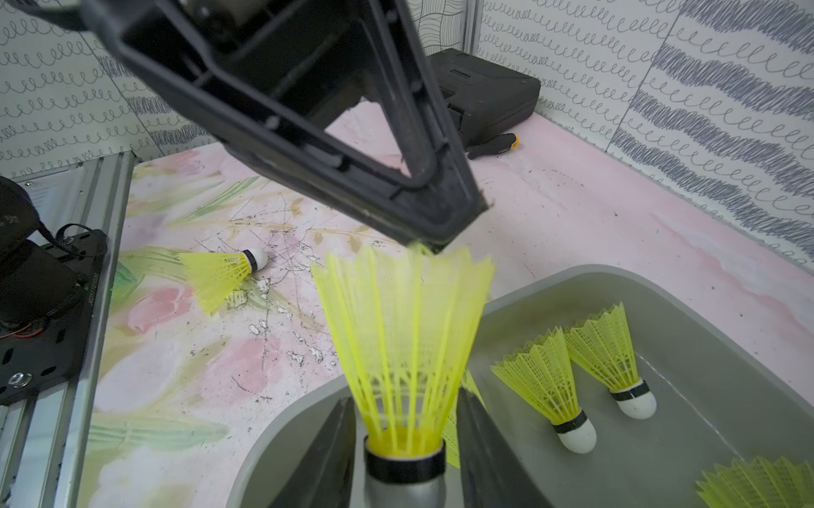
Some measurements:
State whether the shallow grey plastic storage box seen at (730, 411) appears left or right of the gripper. Right.
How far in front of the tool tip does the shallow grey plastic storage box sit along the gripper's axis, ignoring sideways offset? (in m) 0.079 metres.
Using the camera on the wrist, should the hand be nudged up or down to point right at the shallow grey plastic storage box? Down.
